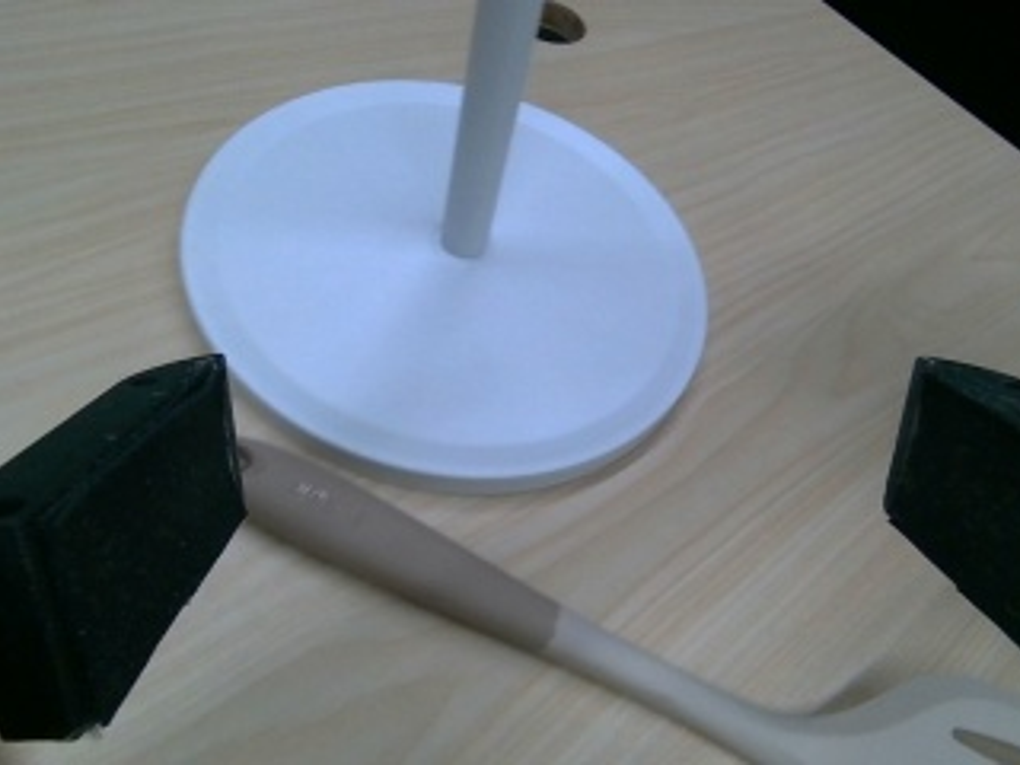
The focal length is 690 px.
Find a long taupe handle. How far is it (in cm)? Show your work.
Pixel: (307, 505)
Opposite edges: (375, 581), (409, 516)
Size in the image = sqrt((409 - 375)**2 + (581 - 516)**2) = 73 px
Real size ~ 2.1 cm
Depth = focal length * real size / size in the image = 690 * 2.1 / 73 = 19.8 cm
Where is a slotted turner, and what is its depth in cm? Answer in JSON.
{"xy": [945, 721], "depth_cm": 20.0}
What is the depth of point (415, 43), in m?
0.374
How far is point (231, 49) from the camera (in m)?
0.333
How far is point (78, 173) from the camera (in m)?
0.267
